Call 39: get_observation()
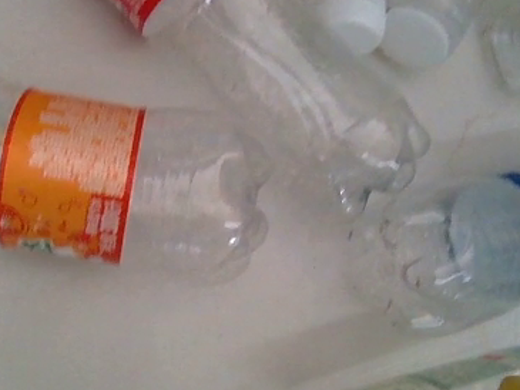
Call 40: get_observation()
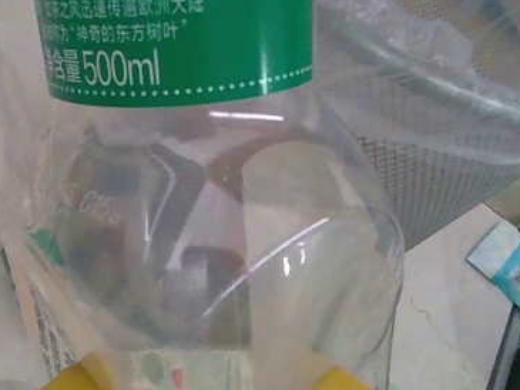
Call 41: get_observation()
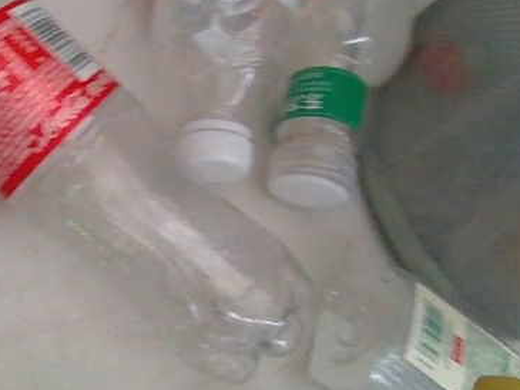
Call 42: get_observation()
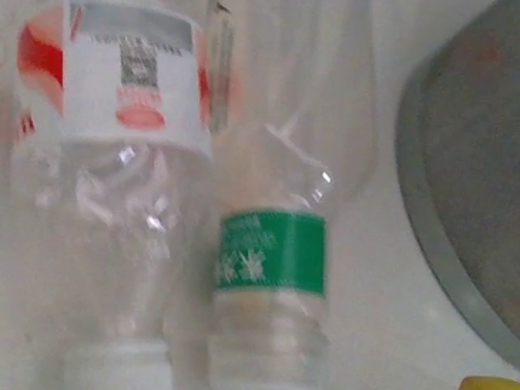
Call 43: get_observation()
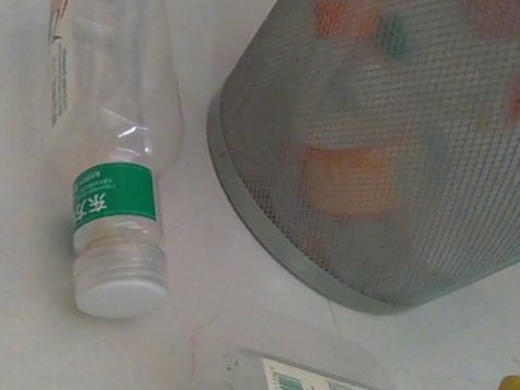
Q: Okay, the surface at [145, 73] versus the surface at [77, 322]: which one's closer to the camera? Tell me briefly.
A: The surface at [77, 322] is the nearer one.
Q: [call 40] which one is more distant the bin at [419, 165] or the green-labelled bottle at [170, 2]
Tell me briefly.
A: My answer is the bin.
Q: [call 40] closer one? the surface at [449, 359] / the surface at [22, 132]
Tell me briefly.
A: The surface at [22, 132] is the nearer one.
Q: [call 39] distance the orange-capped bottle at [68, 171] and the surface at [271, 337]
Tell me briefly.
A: It's about 123 mm.
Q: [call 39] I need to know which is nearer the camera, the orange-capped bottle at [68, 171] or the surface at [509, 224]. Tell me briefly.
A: The closer one is the orange-capped bottle at [68, 171].
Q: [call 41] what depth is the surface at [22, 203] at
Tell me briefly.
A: Approximately 192 mm.
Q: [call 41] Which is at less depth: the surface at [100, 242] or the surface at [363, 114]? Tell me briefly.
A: That's the surface at [100, 242].
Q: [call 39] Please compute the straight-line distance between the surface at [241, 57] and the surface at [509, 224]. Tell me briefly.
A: roughly 128 mm
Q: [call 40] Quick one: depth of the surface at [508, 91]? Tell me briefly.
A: Around 179 mm.
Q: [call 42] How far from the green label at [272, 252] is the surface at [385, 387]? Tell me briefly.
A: Around 101 mm, point to point.
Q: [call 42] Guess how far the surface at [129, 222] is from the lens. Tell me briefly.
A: It's about 156 mm away.
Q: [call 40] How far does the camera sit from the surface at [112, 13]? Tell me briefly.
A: The camera is 84 mm from the surface at [112, 13].
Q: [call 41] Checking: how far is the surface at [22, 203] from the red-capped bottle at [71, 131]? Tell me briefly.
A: Looks like 34 mm.
